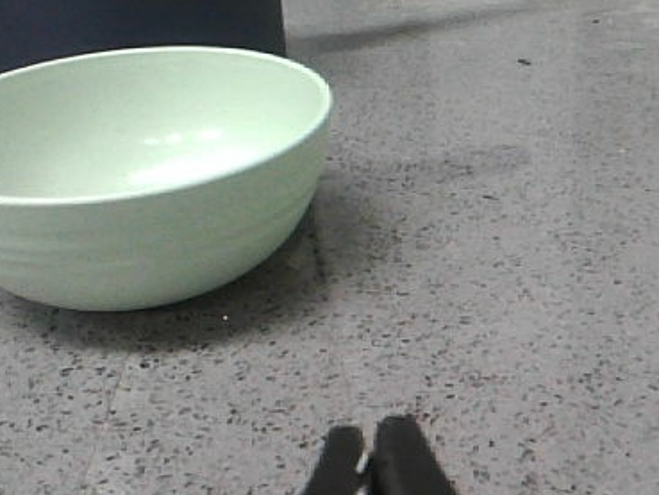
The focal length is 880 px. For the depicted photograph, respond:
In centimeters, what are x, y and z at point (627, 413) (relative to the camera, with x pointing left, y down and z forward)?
(-7.7, 4.3, 22.4)

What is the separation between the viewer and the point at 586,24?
1.784ft

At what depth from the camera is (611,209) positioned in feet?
1.065

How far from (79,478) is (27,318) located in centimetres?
8.2

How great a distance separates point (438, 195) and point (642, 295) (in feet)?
0.321

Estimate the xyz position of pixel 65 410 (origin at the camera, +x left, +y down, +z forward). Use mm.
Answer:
(71, 44, 242)

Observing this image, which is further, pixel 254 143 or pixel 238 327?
pixel 254 143

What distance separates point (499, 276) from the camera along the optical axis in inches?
11.32

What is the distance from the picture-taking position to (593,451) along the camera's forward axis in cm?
21.3

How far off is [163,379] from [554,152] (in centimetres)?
20.4

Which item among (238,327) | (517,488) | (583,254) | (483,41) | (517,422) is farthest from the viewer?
(483,41)

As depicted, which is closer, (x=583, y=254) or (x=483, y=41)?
(x=583, y=254)

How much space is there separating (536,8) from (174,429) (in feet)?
1.466

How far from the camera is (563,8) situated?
1.906ft

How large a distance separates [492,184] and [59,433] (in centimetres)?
19.3

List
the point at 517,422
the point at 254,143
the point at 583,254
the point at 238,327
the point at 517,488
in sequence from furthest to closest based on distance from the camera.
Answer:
the point at 254,143 > the point at 583,254 > the point at 238,327 > the point at 517,422 > the point at 517,488

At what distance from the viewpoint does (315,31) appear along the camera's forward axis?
22.28 inches

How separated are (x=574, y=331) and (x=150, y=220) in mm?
126

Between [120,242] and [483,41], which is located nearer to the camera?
[120,242]

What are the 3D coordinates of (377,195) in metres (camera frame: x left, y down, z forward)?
(-0.019, -0.021, 0.349)

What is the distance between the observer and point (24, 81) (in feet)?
1.075

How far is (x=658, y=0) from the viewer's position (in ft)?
1.910

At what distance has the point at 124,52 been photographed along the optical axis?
0.342m
